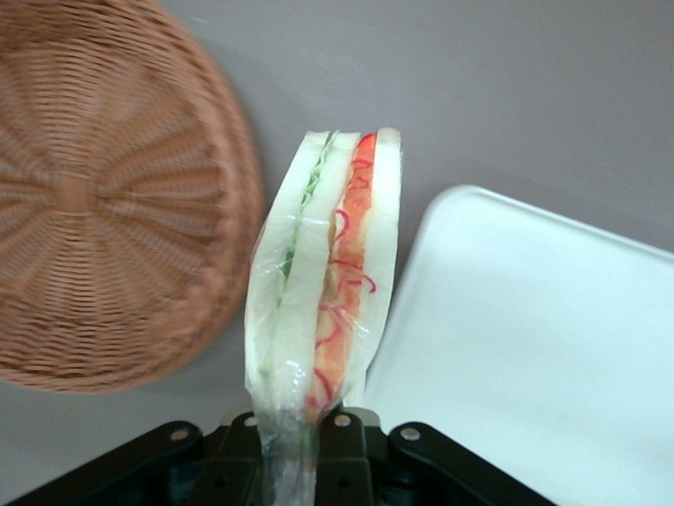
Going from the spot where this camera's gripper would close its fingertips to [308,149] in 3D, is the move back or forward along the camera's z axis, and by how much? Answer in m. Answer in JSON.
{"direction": "forward", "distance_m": 0.020}

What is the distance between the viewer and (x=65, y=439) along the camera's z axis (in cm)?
37.8

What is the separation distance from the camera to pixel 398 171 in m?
0.172

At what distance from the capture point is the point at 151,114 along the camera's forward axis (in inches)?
11.75

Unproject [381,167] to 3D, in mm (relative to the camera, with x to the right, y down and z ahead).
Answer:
(18, -38, 171)

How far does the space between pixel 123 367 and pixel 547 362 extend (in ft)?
1.144

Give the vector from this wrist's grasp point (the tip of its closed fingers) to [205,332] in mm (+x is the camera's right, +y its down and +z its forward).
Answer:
(-84, 1, 129)

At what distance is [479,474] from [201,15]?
334 mm

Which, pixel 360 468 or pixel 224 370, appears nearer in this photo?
pixel 360 468

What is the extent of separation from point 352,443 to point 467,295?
25.9 cm

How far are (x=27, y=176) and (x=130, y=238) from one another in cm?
8.7

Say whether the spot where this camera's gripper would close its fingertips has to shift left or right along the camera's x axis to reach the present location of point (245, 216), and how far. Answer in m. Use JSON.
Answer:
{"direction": "left", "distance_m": 0.050}

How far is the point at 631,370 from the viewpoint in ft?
1.172

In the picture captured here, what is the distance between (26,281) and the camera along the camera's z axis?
33.0cm

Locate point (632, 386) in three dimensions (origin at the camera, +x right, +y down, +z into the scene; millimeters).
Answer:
(260, 113, 360)

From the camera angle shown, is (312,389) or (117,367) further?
(117,367)

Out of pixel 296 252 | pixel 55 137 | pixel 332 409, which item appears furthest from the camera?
pixel 55 137

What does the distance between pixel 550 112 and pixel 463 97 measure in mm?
68

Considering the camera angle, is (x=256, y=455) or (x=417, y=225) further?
(x=417, y=225)

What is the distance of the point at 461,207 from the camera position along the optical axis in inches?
12.84

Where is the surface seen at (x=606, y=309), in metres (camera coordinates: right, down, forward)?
(0.226, 0.043, 0.345)

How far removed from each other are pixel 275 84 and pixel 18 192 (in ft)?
0.702

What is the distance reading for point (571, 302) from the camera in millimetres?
344

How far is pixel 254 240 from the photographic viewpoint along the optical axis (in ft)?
0.905

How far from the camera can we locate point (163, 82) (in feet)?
0.958

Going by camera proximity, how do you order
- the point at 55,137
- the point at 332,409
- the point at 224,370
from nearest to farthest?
the point at 332,409 < the point at 55,137 < the point at 224,370

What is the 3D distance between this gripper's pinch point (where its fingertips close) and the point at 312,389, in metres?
0.040
